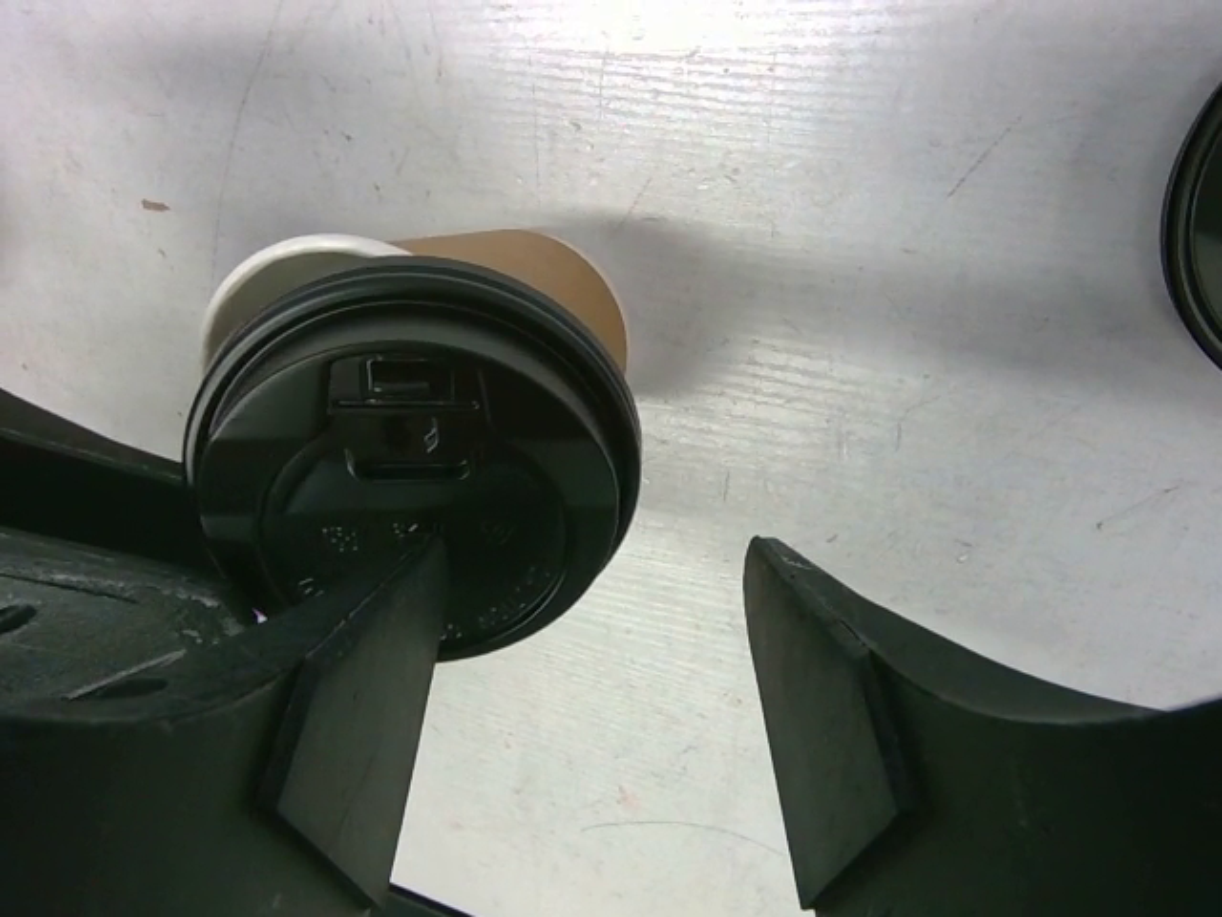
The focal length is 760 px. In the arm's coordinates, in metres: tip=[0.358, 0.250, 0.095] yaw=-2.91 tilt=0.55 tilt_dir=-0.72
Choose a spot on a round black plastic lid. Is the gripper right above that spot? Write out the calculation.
Round black plastic lid: at (1194, 191)
Spot straight below the gripper: (592, 550)
Error right in the image: about 0.103 m
Error up in the image: about 0.066 m
Image right, in the arm's axes = (cos(yaw), sin(yaw)) = (cos(-2.91), sin(-2.91)) = (-0.973, -0.230)
Image up, in the arm's axes = (-sin(yaw), cos(yaw)) = (0.230, -0.973)
Move = error right * image right + error up * image up = 0.103 * (-0.973, -0.230) + 0.066 * (0.230, -0.973) = (-0.085, -0.088) m
Goal = tip + move = (0.358, 0.250) + (-0.085, -0.088) = (0.273, 0.162) m
Length of the move = sqrt((-0.085)^2 + (-0.088)^2) = 0.122 m
Lined up (within 0.02 m)? 0.122 >= 0.02, so no
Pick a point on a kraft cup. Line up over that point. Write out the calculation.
Kraft cup: at (537, 258)
Spot straight below the gripper: (592, 550)
Error right in the image: about -0.041 m
Error up in the image: about 0.044 m
Image right, in the arm's axes = (cos(yaw), sin(yaw)) = (cos(-2.91), sin(-2.91)) = (-0.973, -0.230)
Image up, in the arm's axes = (-sin(yaw), cos(yaw)) = (0.230, -0.973)
Move = error right * image right + error up * image up = -0.041 * (-0.973, -0.230) + 0.044 * (0.230, -0.973) = (0.050, -0.033) m
Goal = tip + move = (0.358, 0.250) + (0.050, -0.033) = (0.408, 0.217) m
Length of the move = sqrt(0.050^2 + (-0.033)^2) = 0.060 m
Lined up before moving (within 0.02 m)? 0.060 >= 0.02, so no
